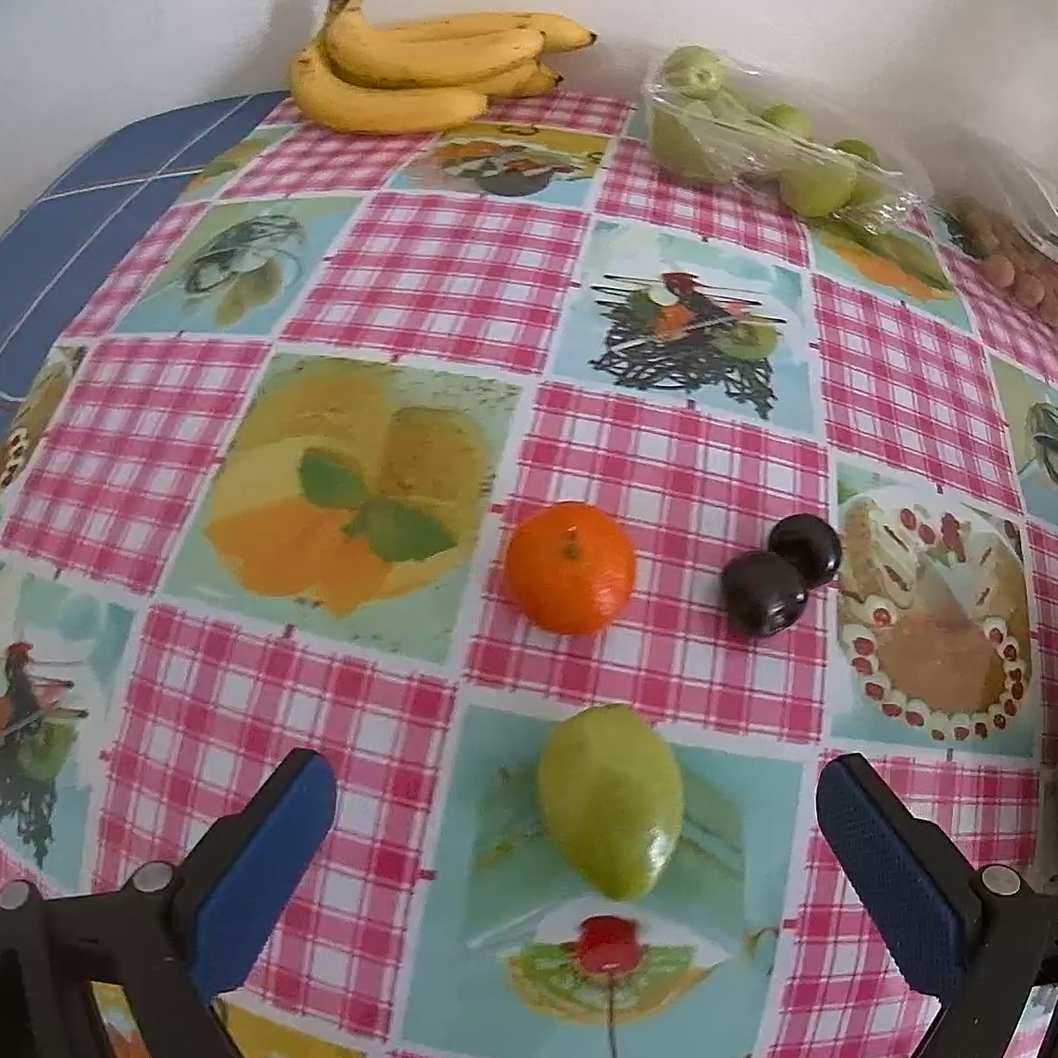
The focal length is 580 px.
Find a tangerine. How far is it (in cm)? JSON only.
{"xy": [569, 566], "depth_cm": 15.9}
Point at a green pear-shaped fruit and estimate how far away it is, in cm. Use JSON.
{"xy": [612, 802], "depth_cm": 13.6}
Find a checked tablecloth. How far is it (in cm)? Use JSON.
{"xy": [411, 278], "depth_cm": 23.7}
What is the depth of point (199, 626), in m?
0.17
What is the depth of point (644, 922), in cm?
15.4
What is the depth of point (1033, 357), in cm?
27.1
